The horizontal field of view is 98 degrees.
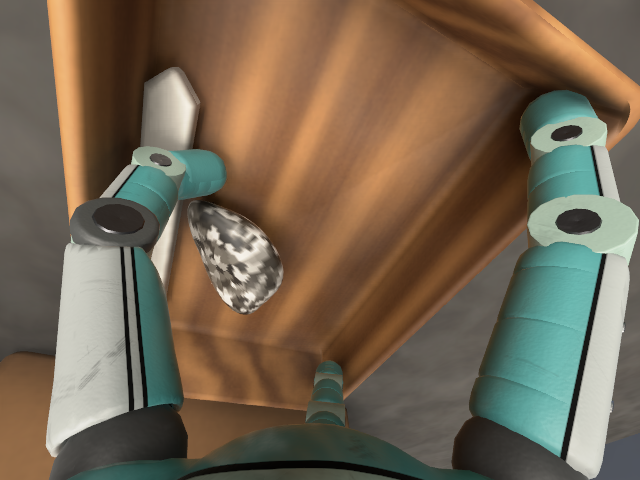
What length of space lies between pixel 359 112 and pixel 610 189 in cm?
8.3

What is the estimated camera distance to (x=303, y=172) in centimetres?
13.0

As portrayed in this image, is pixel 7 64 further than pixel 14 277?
No

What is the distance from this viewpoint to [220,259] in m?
0.13

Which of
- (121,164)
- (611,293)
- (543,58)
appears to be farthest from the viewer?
(121,164)

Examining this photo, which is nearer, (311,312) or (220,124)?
(220,124)

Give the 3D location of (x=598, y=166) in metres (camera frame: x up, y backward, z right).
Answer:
(0.018, -0.067, 0.067)

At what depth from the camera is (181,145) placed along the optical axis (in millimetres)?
109

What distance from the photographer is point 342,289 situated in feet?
0.60

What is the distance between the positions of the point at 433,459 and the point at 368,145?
1.894 feet

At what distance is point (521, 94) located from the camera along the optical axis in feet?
0.38

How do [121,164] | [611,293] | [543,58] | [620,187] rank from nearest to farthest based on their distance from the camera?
[611,293], [543,58], [121,164], [620,187]

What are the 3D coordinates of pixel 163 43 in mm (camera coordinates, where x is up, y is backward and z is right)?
(68, -97, -55)

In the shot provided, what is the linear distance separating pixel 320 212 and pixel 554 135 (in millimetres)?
95

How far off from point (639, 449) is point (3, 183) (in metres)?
1.21

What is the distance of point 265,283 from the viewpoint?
0.14 metres

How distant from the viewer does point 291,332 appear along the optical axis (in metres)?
0.21

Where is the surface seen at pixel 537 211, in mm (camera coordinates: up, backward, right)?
(7, -66, 51)

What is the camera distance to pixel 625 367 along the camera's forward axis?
1.001 ft

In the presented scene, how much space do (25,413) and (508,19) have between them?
311 millimetres

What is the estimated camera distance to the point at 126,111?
3.60 inches

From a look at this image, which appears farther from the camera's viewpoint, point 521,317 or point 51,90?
point 51,90

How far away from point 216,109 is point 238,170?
1.04 inches
